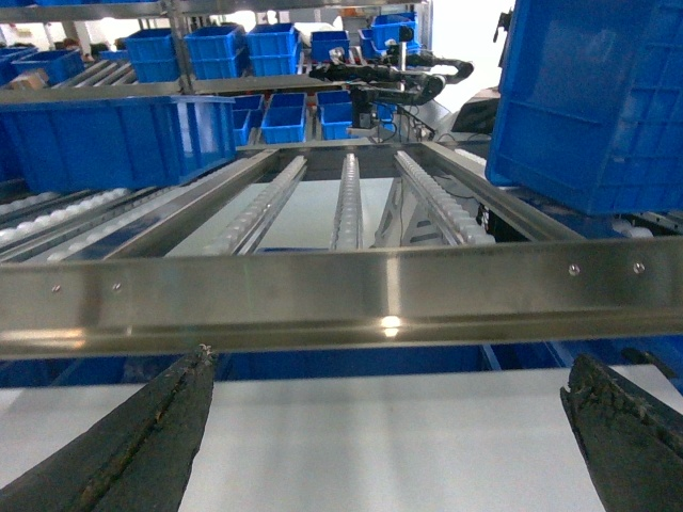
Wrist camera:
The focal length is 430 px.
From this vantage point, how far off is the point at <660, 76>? 36.9 cm.
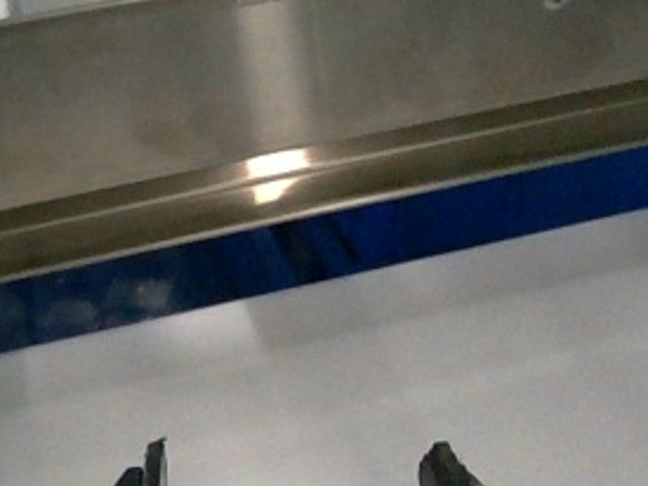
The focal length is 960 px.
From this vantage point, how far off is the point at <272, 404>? 40.1 cm.
